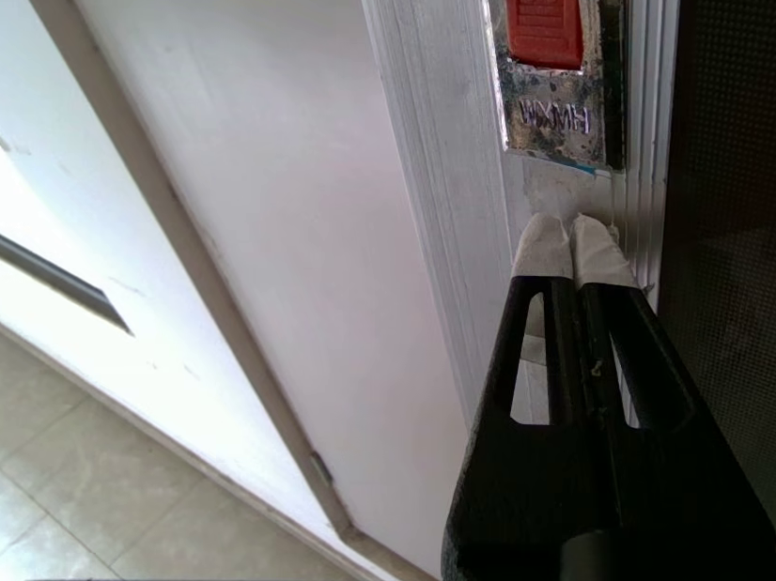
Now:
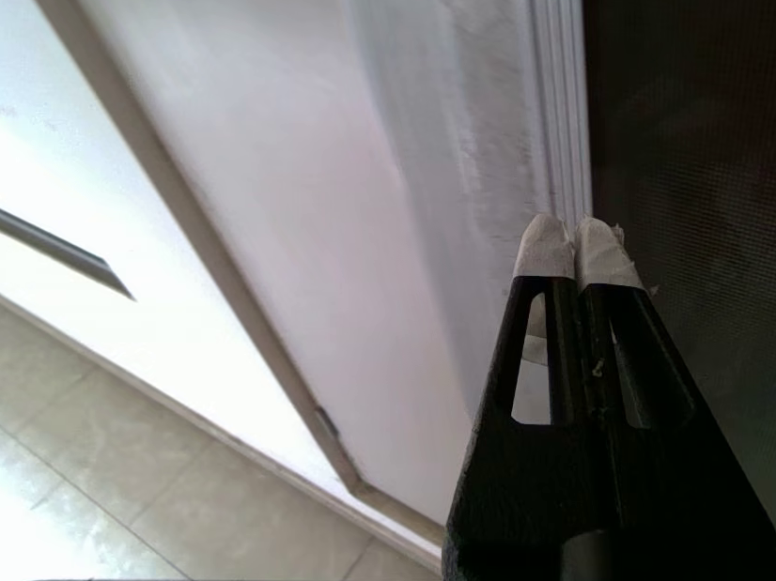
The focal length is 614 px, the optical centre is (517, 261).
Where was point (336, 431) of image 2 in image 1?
[331, 477]
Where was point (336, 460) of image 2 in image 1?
[329, 505]
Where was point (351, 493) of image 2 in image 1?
[342, 539]
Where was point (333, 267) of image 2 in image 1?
[337, 319]
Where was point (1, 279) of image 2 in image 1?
out of view
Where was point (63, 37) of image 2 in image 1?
[81, 84]
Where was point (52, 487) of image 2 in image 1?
[34, 522]
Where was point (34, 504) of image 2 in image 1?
[13, 540]
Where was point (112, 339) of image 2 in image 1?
[106, 370]
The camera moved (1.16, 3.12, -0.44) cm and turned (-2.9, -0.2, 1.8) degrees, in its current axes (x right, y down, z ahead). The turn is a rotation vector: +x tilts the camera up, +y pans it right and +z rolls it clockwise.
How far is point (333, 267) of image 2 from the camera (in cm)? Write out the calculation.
Match in image 1: (337, 319)
Lens distortion: small
Without the rotation = (337, 319) rotated by (2.9, 0.2, -1.8) degrees = (341, 293)
Parallax in y = 293 - 267 = 26 px
Pixels from centre = 293 - 261 = 32 px
Depth = (focal length * move down - pixels from centre * move ahead) / parallax = (614 * 3.12 - 32 * (-0.44)) / 26 = (1915.68 - (-14.08)) / 26 = 1929.76 / 26 = 74.2 cm
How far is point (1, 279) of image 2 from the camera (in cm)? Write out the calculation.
Match in image 1: out of view, so can't triangulate
Estimated depth ≈ 197.6 cm
